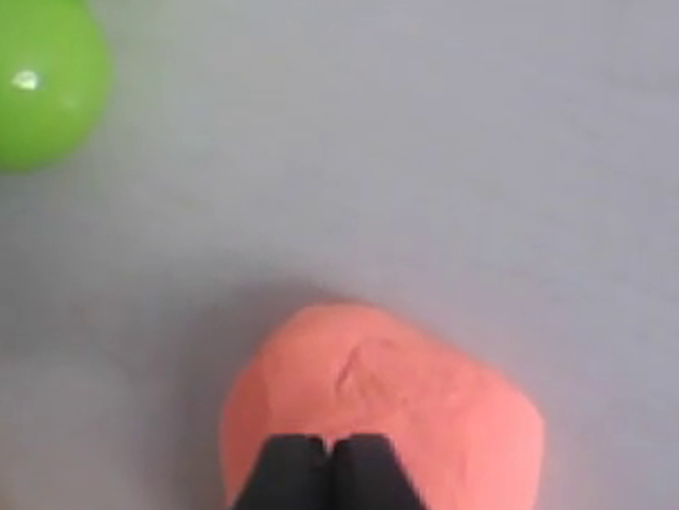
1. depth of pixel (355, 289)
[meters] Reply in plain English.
The camera sees pixel (355, 289) at a depth of 0.167 meters.
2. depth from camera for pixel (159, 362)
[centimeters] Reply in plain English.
Measured from the camera, pixel (159, 362) is 17.4 centimeters away.
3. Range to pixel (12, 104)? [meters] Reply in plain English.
The distance from the camera to pixel (12, 104) is 0.158 meters.
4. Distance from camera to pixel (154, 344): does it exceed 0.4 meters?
no
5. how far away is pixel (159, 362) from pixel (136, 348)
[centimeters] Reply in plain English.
The actual distance between pixel (136, 348) and pixel (159, 362) is close to 0.4 centimeters.
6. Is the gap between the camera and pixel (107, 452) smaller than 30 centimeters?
yes
